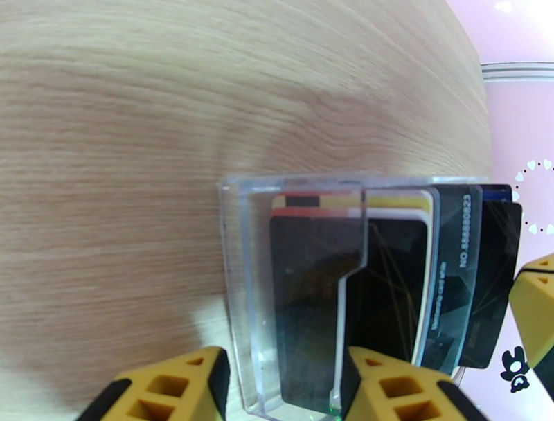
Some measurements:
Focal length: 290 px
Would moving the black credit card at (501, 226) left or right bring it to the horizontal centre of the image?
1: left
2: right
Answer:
1
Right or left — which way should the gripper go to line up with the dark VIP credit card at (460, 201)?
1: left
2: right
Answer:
2
